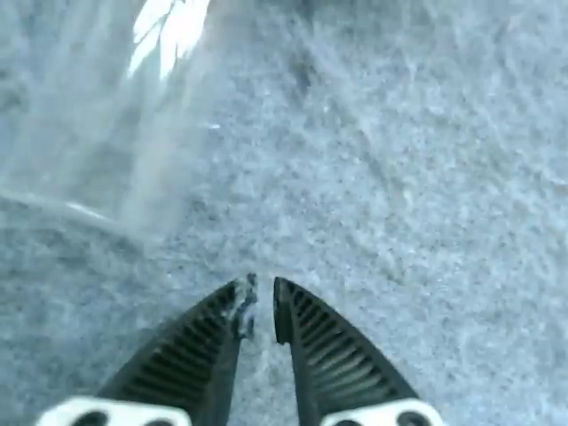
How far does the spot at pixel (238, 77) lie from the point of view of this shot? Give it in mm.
roughly 136 mm
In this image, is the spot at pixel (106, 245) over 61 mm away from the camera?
yes
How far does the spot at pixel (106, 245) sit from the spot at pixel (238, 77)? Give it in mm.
roughly 69 mm
